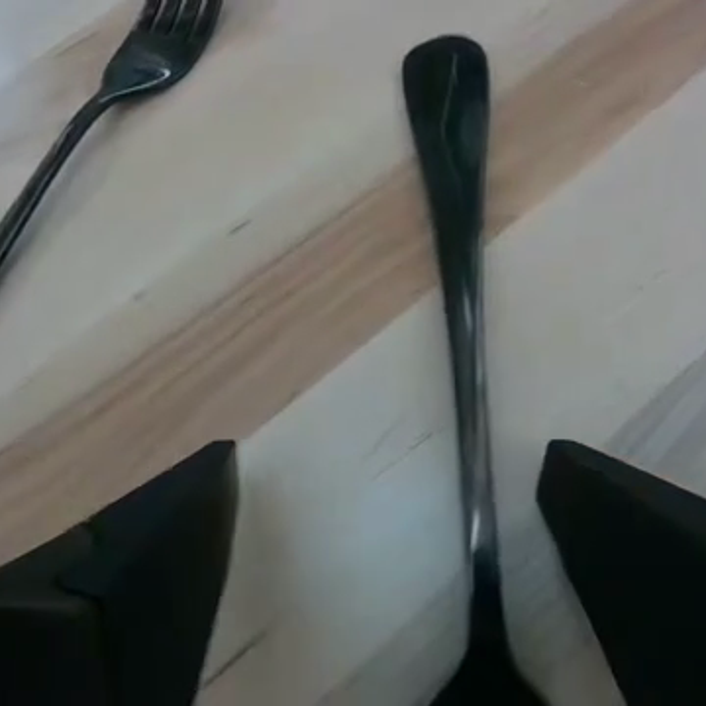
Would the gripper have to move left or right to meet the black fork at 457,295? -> right
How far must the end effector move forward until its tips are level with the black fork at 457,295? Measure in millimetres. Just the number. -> 6
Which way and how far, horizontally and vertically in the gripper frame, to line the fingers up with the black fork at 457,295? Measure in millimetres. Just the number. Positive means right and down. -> (10, -29)
